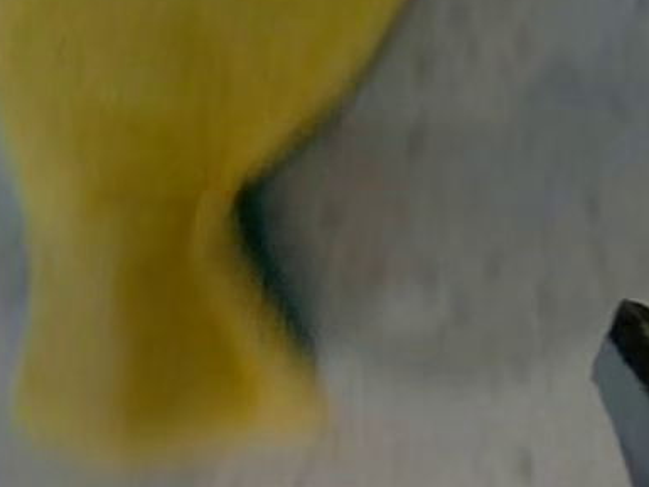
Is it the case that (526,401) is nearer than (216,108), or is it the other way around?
(216,108)

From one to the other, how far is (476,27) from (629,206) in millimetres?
34

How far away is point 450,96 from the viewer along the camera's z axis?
16.0 cm

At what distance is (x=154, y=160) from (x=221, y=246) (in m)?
0.015

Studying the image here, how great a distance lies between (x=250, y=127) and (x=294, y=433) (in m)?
0.049

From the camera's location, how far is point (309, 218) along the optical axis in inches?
6.27

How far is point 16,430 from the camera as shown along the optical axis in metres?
0.157

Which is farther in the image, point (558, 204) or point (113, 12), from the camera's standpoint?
point (558, 204)

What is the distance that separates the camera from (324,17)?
141 millimetres

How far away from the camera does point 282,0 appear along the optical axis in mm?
139

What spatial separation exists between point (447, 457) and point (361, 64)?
2.36 inches

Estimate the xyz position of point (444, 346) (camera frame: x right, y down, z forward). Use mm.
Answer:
(17, 16, 165)

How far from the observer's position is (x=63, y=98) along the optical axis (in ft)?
0.443

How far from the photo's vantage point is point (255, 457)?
0.163 m

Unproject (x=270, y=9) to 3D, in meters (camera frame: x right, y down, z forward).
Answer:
(-0.007, -0.029, 0.139)

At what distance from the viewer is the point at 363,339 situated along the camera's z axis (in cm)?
16.3

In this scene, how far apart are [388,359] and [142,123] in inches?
2.09

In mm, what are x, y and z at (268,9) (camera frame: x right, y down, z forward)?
(-7, -29, 139)

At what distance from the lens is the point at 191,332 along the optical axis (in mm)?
142

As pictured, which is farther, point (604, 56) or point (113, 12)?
point (604, 56)

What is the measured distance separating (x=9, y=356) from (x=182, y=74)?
50 mm
